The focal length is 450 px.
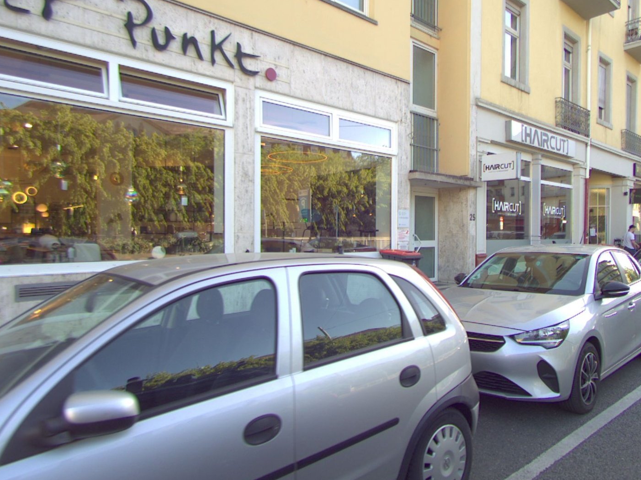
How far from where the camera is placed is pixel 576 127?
46.1ft

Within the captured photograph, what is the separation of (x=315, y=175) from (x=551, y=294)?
7592mm

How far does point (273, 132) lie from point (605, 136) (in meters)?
14.1

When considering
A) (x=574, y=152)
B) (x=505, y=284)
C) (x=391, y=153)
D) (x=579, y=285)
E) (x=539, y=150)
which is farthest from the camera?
(x=574, y=152)

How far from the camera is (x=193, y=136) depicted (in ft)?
34.1

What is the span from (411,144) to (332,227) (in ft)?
8.63

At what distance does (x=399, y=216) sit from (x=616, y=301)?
4911mm

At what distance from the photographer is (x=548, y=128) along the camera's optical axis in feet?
41.5

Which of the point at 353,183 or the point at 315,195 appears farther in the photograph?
the point at 315,195

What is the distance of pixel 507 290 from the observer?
443 cm

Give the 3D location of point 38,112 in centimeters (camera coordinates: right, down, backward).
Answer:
(-600, -262, -989)

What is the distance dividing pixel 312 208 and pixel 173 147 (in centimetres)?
637

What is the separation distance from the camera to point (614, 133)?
1642cm

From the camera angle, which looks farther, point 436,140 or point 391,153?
point 436,140

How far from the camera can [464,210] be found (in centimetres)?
1069

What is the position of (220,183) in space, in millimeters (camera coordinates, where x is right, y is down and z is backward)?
(-1523, -827, -6997)

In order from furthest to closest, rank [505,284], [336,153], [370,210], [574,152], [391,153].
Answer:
1. [574,152]
2. [336,153]
3. [370,210]
4. [391,153]
5. [505,284]

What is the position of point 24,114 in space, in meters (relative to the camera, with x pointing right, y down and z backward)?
(-6.37, -2.62, -10.03)

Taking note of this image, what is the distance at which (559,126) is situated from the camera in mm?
13207

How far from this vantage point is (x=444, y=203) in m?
11.1

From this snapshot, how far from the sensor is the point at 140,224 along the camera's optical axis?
11.4 metres

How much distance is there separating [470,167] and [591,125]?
23.5 feet

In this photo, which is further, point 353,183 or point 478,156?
point 478,156
